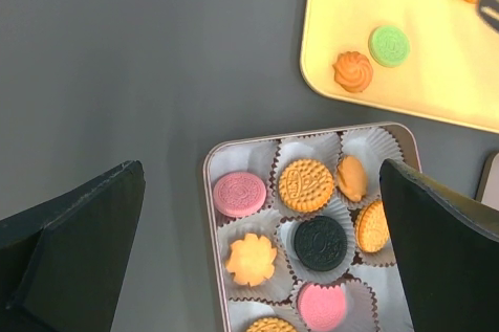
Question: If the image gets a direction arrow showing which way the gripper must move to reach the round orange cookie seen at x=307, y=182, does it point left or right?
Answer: right

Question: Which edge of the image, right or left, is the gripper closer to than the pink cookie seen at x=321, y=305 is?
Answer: left

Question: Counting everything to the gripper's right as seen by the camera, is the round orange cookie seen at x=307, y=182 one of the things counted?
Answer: yes

